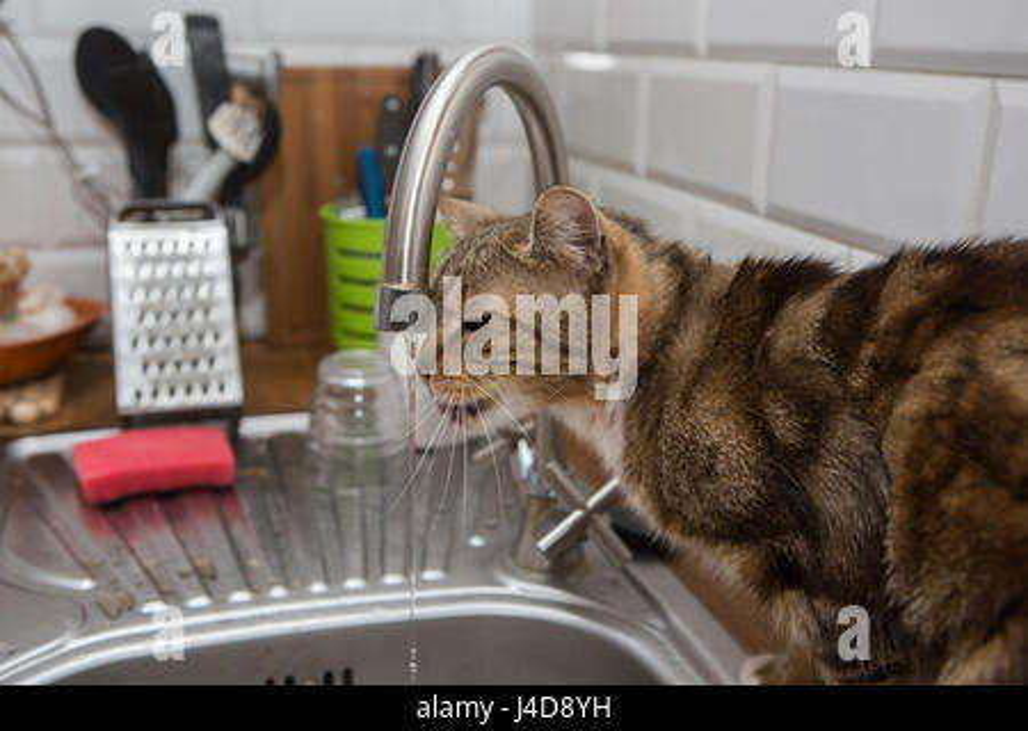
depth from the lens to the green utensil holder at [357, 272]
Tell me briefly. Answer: Close to 149 centimetres.
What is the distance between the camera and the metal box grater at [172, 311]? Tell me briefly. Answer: Somewhere near 137 centimetres.
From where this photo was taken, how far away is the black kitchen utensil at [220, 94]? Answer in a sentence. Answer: The black kitchen utensil at [220, 94] sits about 150 centimetres away.
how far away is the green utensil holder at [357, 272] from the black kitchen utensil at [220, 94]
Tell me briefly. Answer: Around 22 centimetres.
